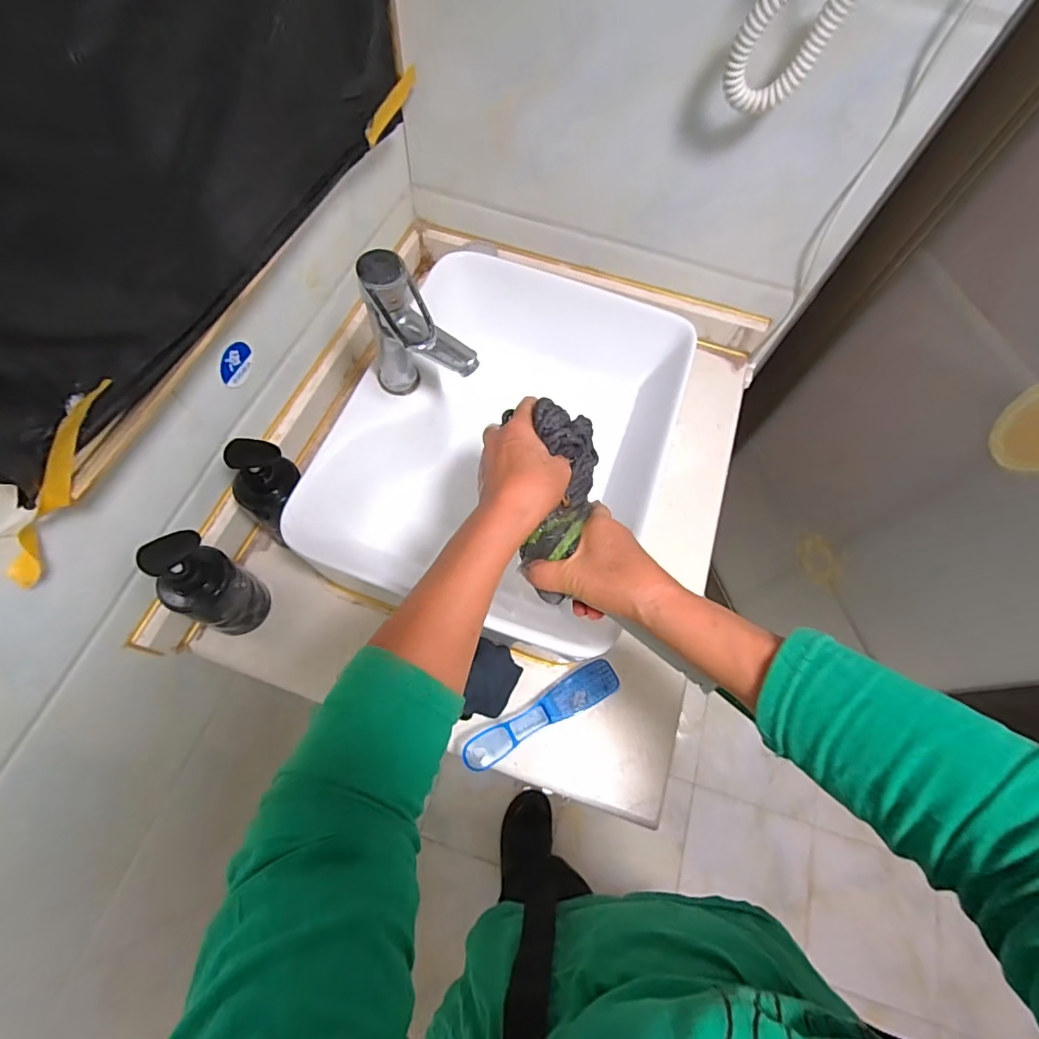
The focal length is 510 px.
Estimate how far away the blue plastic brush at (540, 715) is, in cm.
57.3
